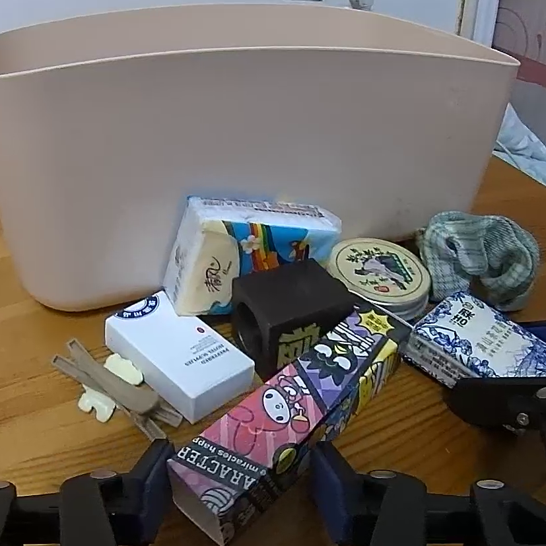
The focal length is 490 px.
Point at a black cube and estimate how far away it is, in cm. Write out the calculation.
Location: (283, 309)
Opposite edges: (236, 339), (328, 273)
Apparent size = sqrt((328 - 236)**2 + (339 - 273)**2) = 113 px
Real size ~ 4.7 cm
Distance = focal length * real size / apparent size = 490 * 4.7 / 113 = 20.4 cm
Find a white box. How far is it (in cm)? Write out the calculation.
Location: (187, 362)
Opposite edges: (150, 385), (204, 323)
Apparent size = sqrt((204 - 150)**2 + (385 - 323)**2) = 82 px
Real size ~ 3.4 cm
Distance = focal length * real size / apparent size = 490 * 3.4 / 82 = 20.3 cm
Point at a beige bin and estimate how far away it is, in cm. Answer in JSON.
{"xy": [103, 118], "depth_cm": 15.8}
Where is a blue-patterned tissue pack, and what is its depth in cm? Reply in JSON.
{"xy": [463, 339], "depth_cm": 19.2}
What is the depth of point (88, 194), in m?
0.179
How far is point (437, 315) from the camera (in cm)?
20.2
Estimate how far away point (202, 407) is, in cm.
18.0
